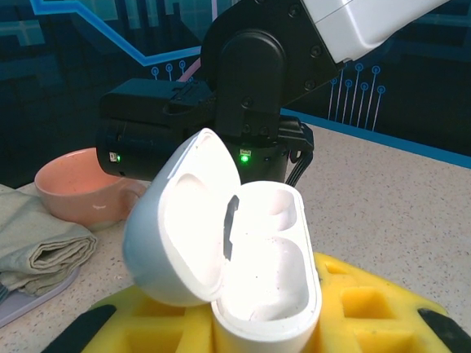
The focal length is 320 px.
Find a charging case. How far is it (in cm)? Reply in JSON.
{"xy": [220, 242], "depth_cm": 6.7}
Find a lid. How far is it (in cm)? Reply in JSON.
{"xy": [204, 181], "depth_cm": 7.4}
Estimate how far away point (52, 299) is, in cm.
32.5
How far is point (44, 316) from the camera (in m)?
0.309
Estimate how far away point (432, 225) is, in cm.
42.9
